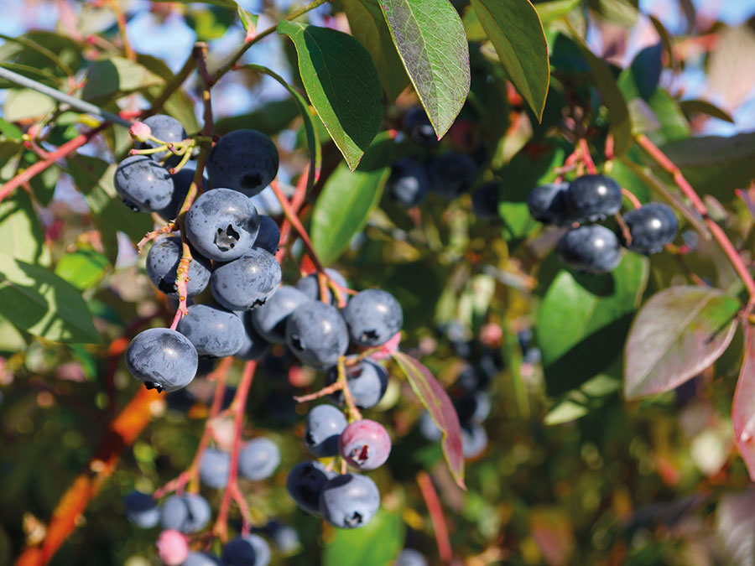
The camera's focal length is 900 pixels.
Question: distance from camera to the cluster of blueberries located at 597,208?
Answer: Close to 227 millimetres.

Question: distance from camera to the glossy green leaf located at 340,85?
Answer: Close to 182 millimetres.

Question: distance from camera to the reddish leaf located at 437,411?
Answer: Close to 201 millimetres.

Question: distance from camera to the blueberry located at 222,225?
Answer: Close to 172 millimetres.

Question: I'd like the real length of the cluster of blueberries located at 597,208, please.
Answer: Around 39 millimetres, longest side.

